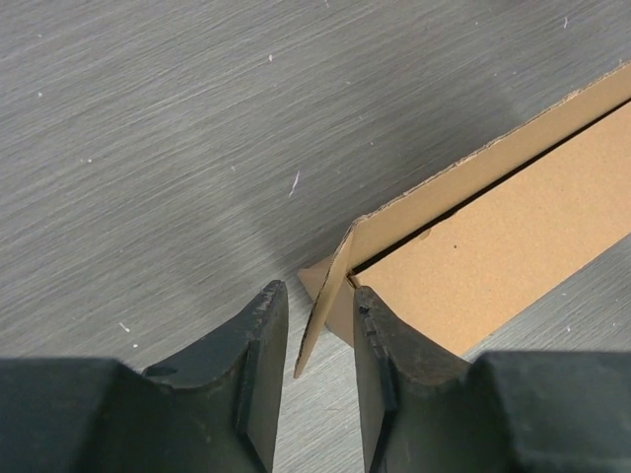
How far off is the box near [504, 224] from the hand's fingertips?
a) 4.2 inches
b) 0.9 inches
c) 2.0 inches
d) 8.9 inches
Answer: a
